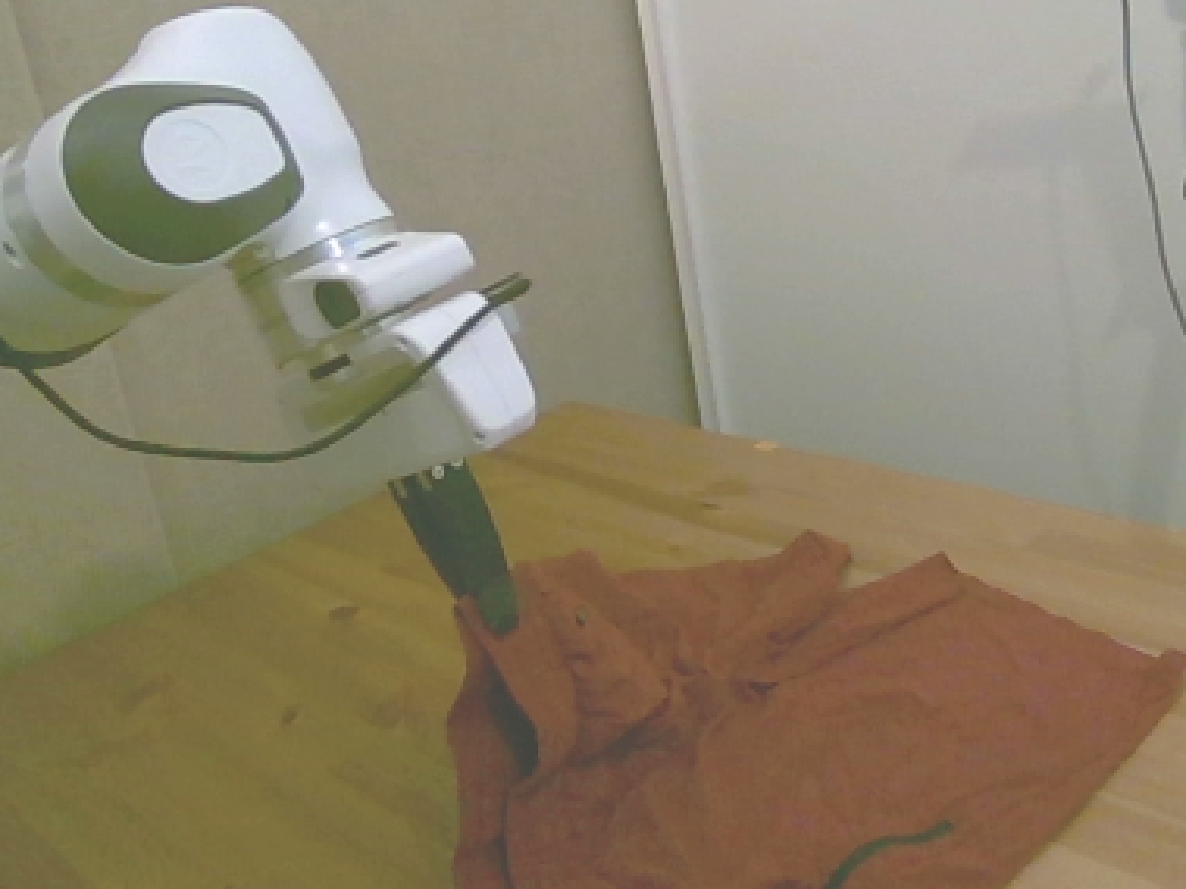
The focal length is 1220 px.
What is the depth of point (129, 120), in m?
0.52
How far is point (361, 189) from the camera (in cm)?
63.0
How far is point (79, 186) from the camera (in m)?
0.51
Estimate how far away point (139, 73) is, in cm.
56.2
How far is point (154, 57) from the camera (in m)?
0.58
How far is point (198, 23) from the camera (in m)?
0.60
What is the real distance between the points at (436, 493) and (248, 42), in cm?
24.5
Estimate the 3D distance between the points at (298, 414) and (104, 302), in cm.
15.8
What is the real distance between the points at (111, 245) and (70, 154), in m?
0.04
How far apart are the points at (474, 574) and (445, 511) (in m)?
0.04
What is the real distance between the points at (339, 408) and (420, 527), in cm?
7.8
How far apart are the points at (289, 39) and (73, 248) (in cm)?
15.9
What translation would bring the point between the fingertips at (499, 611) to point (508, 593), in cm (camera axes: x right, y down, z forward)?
0.6, -1.1, -0.4
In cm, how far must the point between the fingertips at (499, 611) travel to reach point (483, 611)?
1.5
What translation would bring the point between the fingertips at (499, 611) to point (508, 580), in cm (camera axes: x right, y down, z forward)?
0.6, -1.8, -0.3
